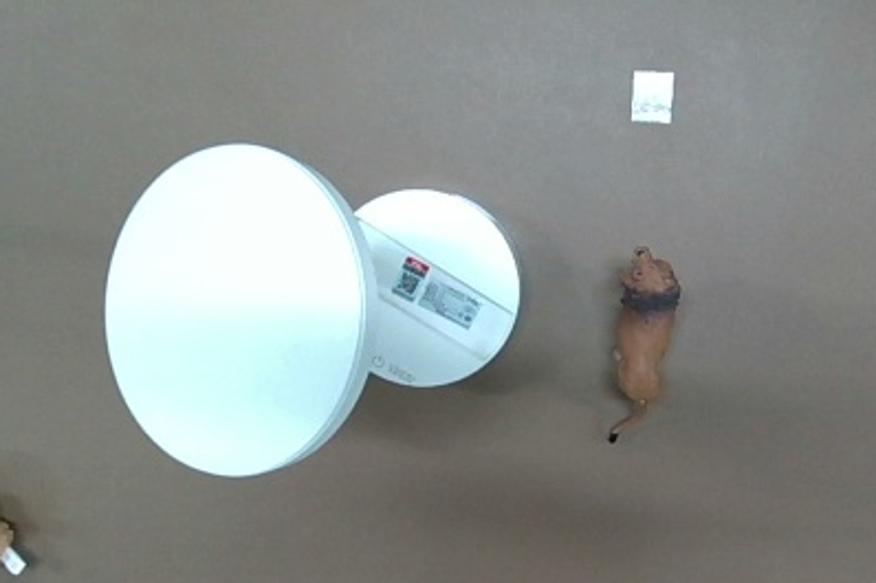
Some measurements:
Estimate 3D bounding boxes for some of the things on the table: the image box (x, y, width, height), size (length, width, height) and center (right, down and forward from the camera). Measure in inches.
1. white round lamp: [103, 145, 416, 332], [5.3, 4.4, 10.1], [-1.4, 0.1, 16.6] in
2. brown animal figurine: [607, 246, 73, 198], [4.4, 1.2, 2.7], [4.7, 1.3, 19.5] in

